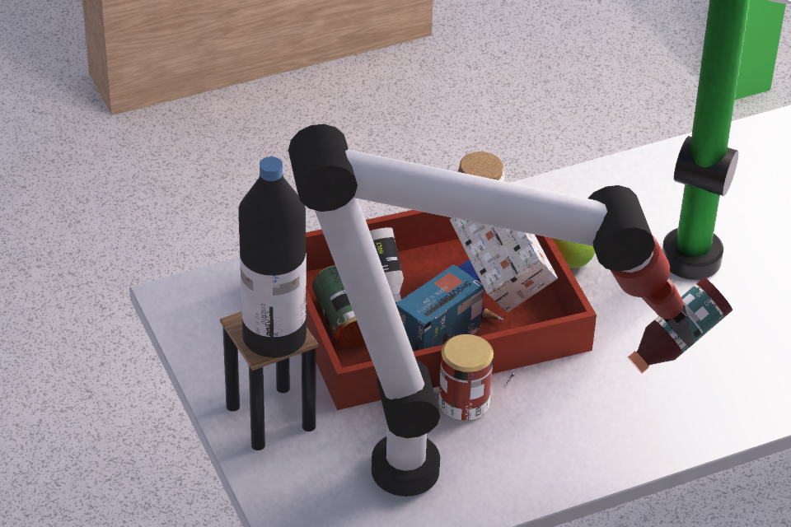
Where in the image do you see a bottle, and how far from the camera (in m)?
(700, 320), 2.927 m

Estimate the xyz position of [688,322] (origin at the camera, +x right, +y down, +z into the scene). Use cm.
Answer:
(38.8, 7.8, 287.7)

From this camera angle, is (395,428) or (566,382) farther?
(566,382)

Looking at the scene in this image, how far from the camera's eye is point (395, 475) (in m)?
3.006

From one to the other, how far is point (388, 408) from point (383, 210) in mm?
1789

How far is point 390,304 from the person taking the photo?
2800 millimetres

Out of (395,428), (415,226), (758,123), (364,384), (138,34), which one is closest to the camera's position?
(395,428)

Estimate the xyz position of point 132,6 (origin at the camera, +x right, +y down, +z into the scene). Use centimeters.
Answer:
(-57.1, -55.9, 471.2)

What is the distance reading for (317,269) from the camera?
3.351 meters

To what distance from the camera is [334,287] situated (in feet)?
10.598

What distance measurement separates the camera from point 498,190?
8.685ft

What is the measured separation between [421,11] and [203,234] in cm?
84.1

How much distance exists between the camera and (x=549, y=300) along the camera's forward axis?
10.873ft

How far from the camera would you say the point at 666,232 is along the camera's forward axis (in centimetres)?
343.7

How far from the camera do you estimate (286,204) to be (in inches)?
110.66

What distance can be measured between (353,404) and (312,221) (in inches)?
60.44

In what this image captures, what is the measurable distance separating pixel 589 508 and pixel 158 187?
1.925m

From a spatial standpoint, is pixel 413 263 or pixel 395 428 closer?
pixel 395 428
